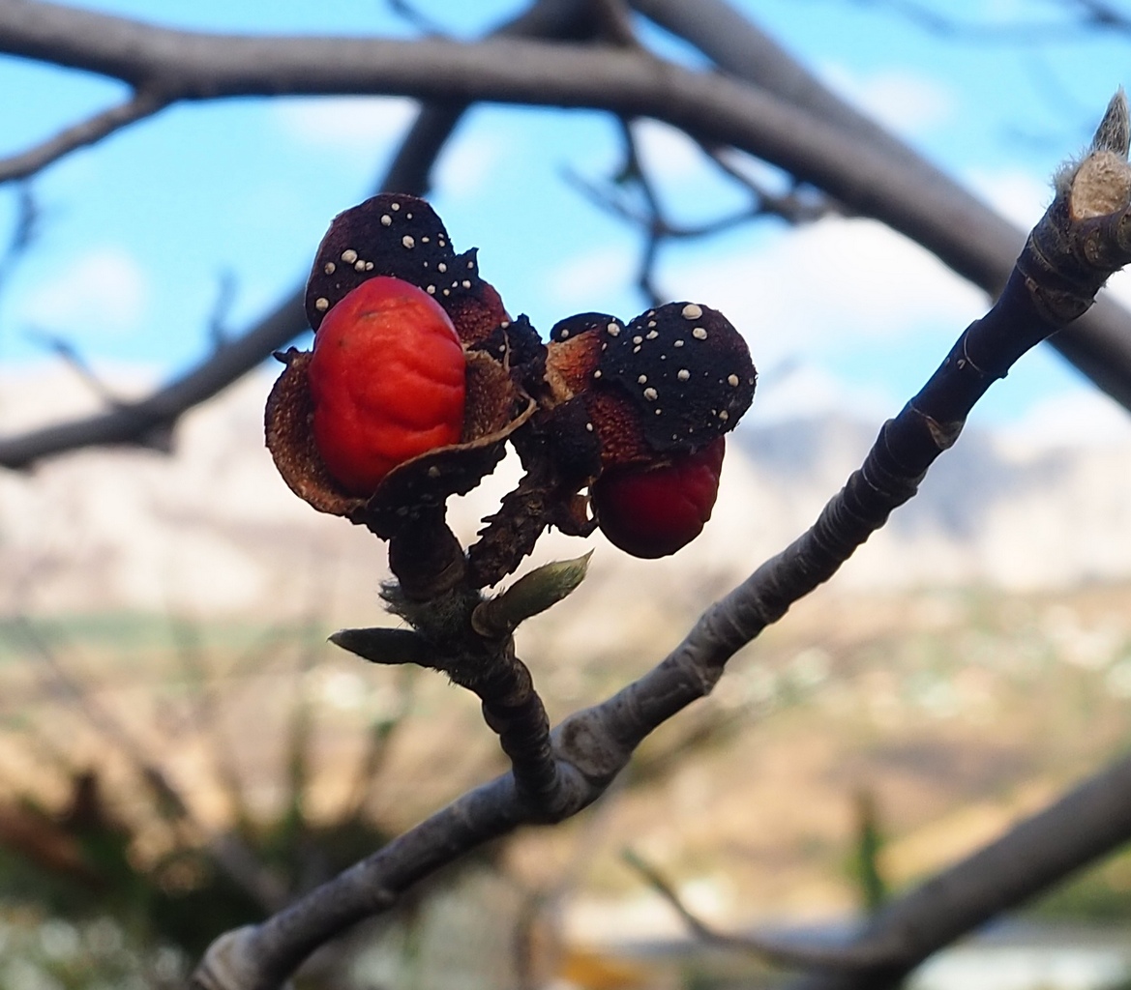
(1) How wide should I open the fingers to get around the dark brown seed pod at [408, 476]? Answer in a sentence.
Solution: The estimated width of the dark brown seed pod at [408, 476] is 14 millimetres.
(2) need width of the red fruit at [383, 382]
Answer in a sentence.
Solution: The real-world width of the red fruit at [383, 382] is close to 8 millimetres.
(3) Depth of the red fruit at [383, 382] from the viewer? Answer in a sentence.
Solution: The range from the camera to the red fruit at [383, 382] is 94 millimetres.
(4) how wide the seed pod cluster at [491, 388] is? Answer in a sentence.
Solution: The span of the seed pod cluster at [491, 388] from edge to edge is 25 millimetres.
